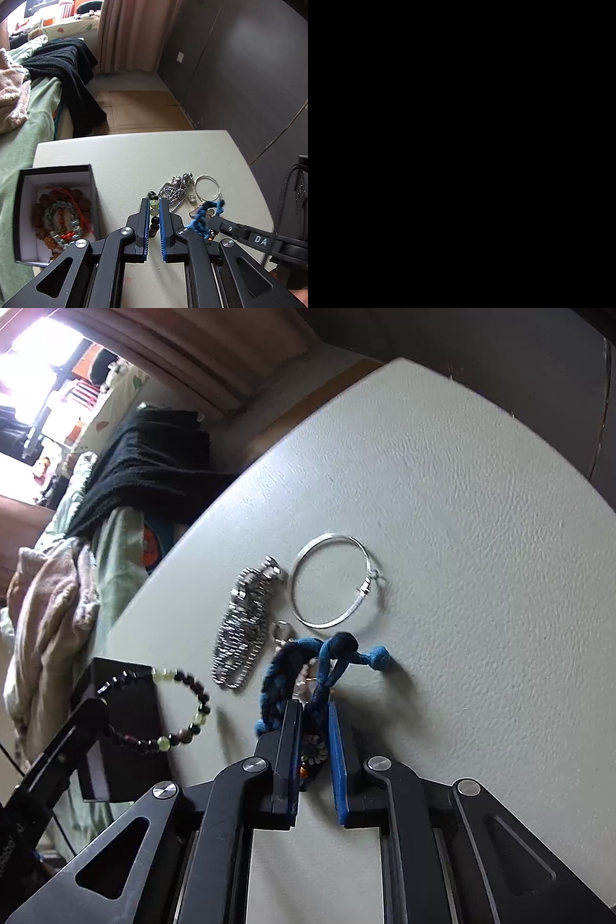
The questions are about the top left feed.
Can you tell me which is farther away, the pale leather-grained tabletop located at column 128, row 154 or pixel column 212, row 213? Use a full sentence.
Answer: Between the pale leather-grained tabletop located at column 128, row 154 and pixel column 212, row 213, the object deeper in the scene is the pale leather-grained tabletop located at column 128, row 154.
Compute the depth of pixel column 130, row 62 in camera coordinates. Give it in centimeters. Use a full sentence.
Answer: From the lens, pixel column 130, row 62 is about 125.5 centimeters away.
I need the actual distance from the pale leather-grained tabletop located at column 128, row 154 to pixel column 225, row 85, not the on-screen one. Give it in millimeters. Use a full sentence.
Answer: Measured point to point, the pale leather-grained tabletop located at column 128, row 154 and pixel column 225, row 85 are 735 millimeters apart.
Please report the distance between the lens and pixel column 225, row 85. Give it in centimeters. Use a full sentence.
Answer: The camera is separated from pixel column 225, row 85 by 68.1 centimeters.
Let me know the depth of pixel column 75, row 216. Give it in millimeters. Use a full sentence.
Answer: Pixel column 75, row 216 is at a depth of 142 millimeters.
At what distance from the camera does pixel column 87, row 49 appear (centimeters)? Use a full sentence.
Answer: In this image, the depth of pixel column 87, row 49 is roughly 75.9 centimeters.
